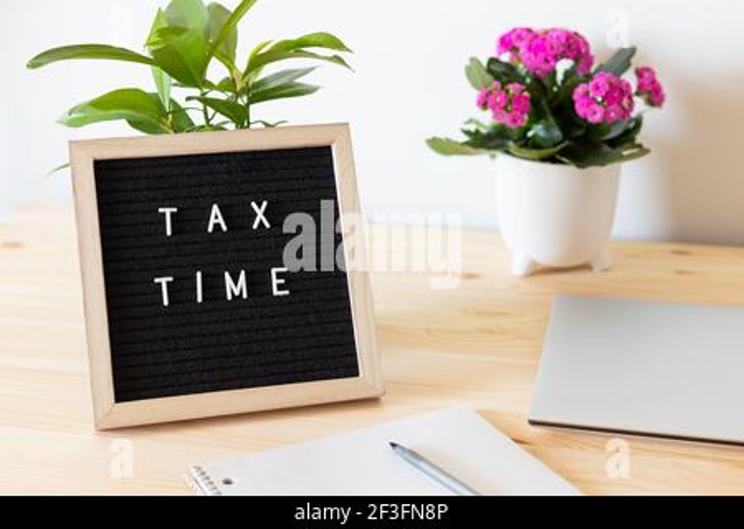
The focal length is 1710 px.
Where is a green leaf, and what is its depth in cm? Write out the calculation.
Pixel: (88, 55)
Edges: (28, 61), (147, 57)
Span in the image = √((147 - 28)² + (61 - 57)²) = 119 px
Physical span ≈ 10.4 cm
Depth = focal length × physical span / span in the image = 1710 × 10.4 / 119 = 149.4 cm
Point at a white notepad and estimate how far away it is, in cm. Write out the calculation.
Pixel: (386, 468)
Edges: (187, 478), (571, 485)
Span in the image = √((571 - 187)² + (485 - 478)²) = 384 px
Physical span ≈ 31.5 cm
Depth = focal length × physical span / span in the image = 1710 × 31.5 / 384 = 140.3 cm
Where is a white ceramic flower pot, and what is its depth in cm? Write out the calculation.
Pixel: (556, 214)
Edges: (498, 197), (610, 227)
Span in the image = √((610 - 498)² + (227 - 197)²) = 116 px
Physical span ≈ 12.2 cm
Depth = focal length × physical span / span in the image = 1710 × 12.2 / 116 = 179.8 cm
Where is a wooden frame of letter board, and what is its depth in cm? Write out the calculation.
Pixel: (96, 280)
Edges: (152, 138), (275, 409)
Span in the image = √((275 - 152)² + (409 - 138)²) = 298 px
Physical span ≈ 26.2 cm
Depth = focal length × physical span / span in the image = 1710 × 26.2 / 298 = 150.3 cm
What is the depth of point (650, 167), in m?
1.95
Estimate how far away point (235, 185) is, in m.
1.53
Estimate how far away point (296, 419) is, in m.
1.50
